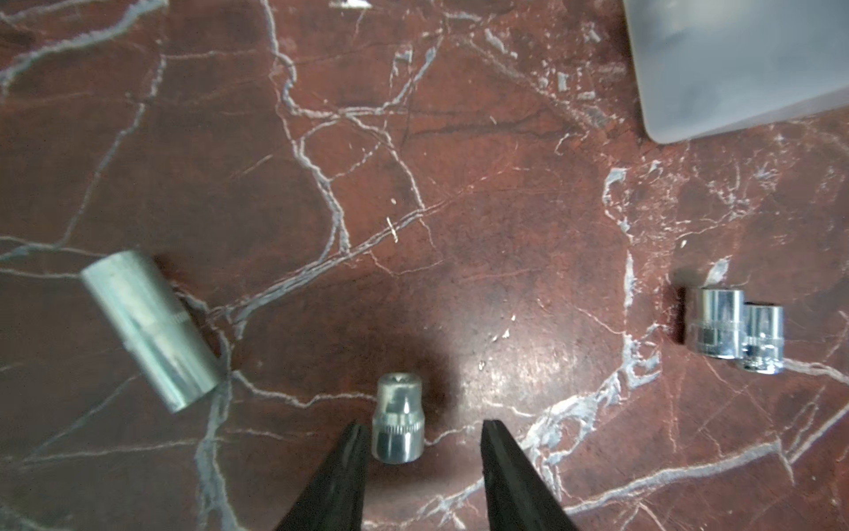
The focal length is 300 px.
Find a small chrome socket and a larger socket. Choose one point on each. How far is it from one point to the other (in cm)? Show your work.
Small chrome socket: pixel (397, 418), depth ≈ 9.9 cm
Larger socket: pixel (149, 328), depth ≈ 8.9 cm
Offset across the image ≈ 8.0 cm
Depth offset = 9.9 - 8.9 = 1.0 cm
Distance = √(offset across the image² + depth offset²) = √(8.0² + 1.0²) = 8.1 cm
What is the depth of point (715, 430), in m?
0.134
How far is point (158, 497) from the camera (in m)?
0.103
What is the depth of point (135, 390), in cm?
10.2
